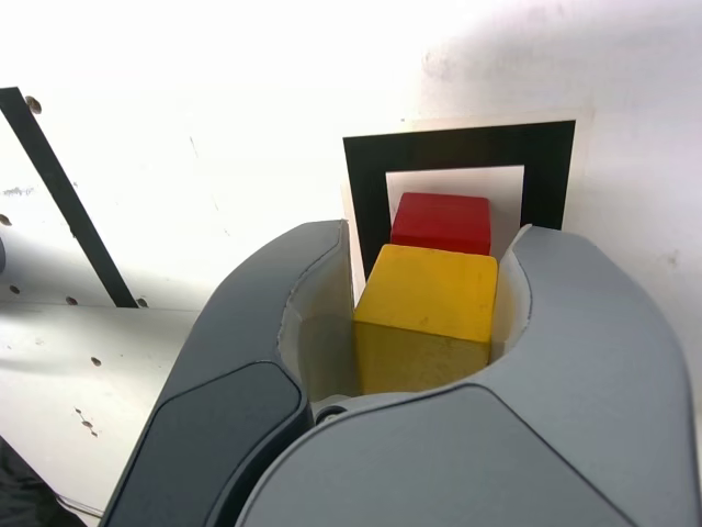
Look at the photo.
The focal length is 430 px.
Prompt: Distance, pixel (280,165) to pixel (337,198) in inches?
Response: about 1.3 inches

Prompt: Which is at less depth: pixel (104,98) or pixel (645,168)?
Response: pixel (645,168)

Prompt: I'd like the distance from the camera to the red cube. (Unit: inches)
Response: about 7.1 inches

